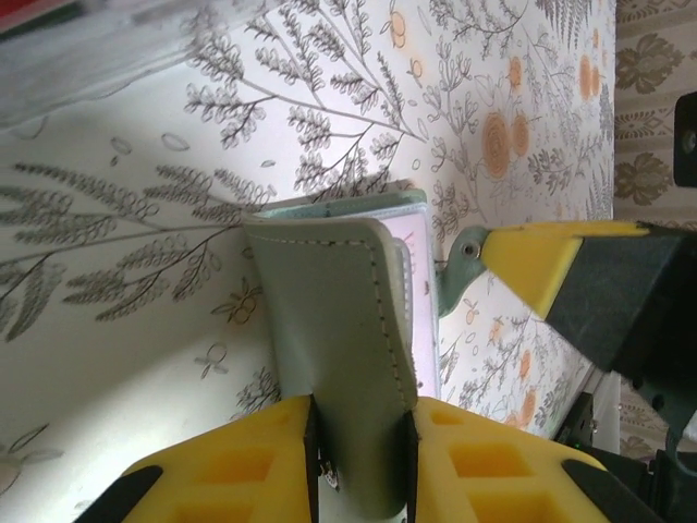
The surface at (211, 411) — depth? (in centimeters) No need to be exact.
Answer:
12 cm
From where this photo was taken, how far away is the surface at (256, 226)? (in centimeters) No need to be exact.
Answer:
11 cm
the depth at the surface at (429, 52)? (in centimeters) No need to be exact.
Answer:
19 cm
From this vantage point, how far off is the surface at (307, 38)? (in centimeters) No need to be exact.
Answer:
14 cm
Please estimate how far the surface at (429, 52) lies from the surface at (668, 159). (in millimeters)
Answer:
487 mm
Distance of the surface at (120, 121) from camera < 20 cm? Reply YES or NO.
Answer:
YES
